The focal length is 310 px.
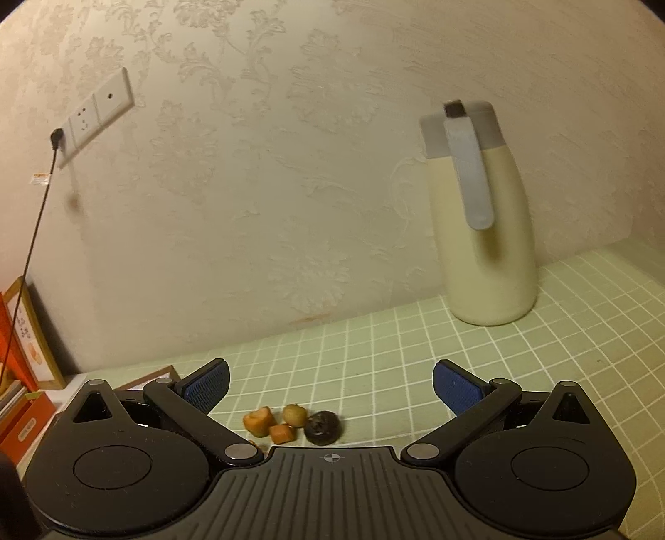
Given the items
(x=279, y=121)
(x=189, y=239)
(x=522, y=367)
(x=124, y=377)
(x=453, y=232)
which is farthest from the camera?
(x=124, y=377)

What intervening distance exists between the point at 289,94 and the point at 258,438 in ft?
1.52

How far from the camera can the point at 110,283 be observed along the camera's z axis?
553 mm

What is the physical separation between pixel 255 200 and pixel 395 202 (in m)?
0.22

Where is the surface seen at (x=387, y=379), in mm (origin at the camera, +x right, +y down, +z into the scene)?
(64, 109, 348)

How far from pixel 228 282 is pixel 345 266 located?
0.21 meters

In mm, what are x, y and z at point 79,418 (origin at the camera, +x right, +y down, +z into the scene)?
(-68, 36, 58)

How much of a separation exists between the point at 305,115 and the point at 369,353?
0.35 m

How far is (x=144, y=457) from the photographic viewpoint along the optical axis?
4.8 cm

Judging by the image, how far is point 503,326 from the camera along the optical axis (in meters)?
0.35

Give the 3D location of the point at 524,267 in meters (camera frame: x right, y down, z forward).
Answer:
(0.231, -0.023, 0.323)

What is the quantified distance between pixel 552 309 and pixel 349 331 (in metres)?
0.30

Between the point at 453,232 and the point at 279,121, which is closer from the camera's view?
the point at 453,232

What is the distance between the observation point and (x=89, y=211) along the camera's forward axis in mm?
488

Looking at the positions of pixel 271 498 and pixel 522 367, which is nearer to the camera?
pixel 271 498

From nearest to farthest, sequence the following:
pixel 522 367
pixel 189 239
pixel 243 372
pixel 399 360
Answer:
pixel 522 367
pixel 399 360
pixel 243 372
pixel 189 239

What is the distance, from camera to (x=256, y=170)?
1.461ft

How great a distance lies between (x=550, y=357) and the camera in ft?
0.90

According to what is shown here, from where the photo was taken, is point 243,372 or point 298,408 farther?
point 243,372

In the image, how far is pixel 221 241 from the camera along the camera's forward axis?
0.50 m

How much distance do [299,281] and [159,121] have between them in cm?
37.5

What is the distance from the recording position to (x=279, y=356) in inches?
18.36

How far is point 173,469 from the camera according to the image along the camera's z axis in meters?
0.05
